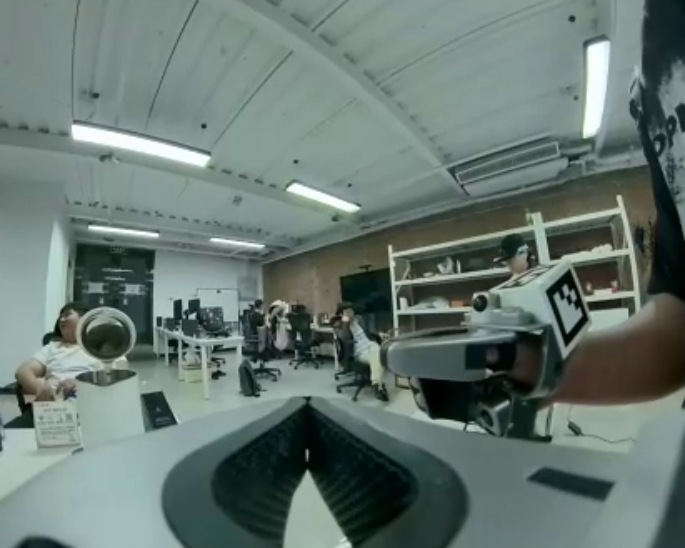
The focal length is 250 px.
(1) how far away is the point at column 374, row 358 from the point at column 467, row 305
Report lengths in m.
Solution: Taking depth into account, the point at column 467, row 305 and the point at column 374, row 358 are 1.45 m apart.
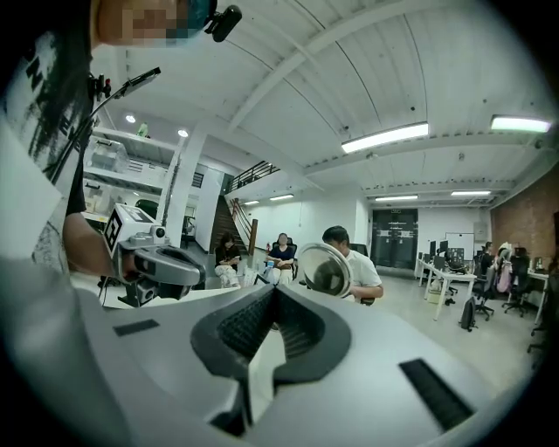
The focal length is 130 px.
(2) how far away is the point at column 321, row 121 from the point at column 357, row 130
Report lengths in m.
Solution: Taking depth into account, the point at column 357, row 130 and the point at column 321, row 121 are 0.60 m apart.
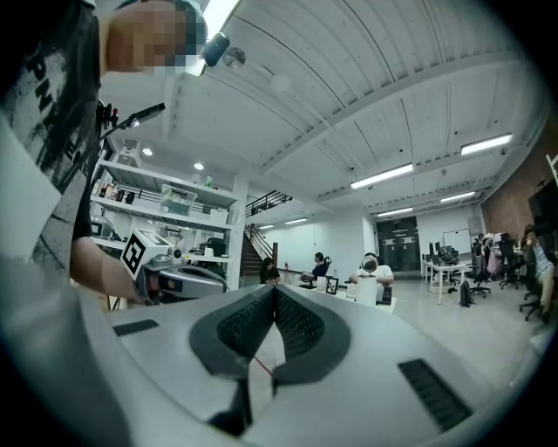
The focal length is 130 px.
(3) how far away is the point at column 195, row 109 from the point at column 324, row 177
Report lengths in m.
Solution: Taking depth into account, the point at column 324, row 177 and the point at column 195, row 109 are 2.84 m apart.
